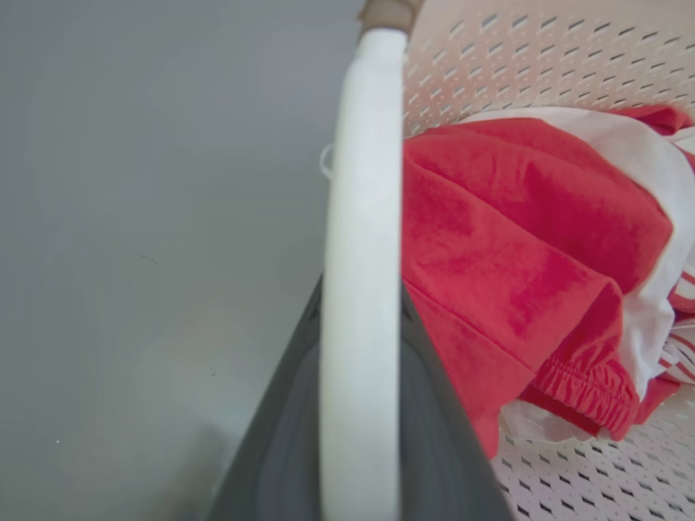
> Figure out the depth difference between the surface at (185, 350) and the closer surface at (495, 302)
Give it in centimeters.
Roughly 12.1cm
> Figure out the depth difference between the surface at (87, 69) and the closer surface at (561, 47)
Give it in centimeters.
Roughly 10.6cm
> Figure out the depth difference between the surface at (156, 278) and the closer surface at (583, 79)
Give it in centimeters.
Roughly 8.7cm
> How far back from the lens is the surface at (204, 325) in centimeters?
Roughly 24.9cm
> From the surface at (495, 302), how far is the surface at (204, 325) in centimeters?
Roughly 19.8cm
> Let me check the distance from the surface at (87, 69) to the surface at (185, 350). Give it in centimeters.
Roughly 21.2cm
> Judging from the image, how far is the surface at (583, 79) from the surface at (156, 278) in centimeters?
Roughly 27.1cm
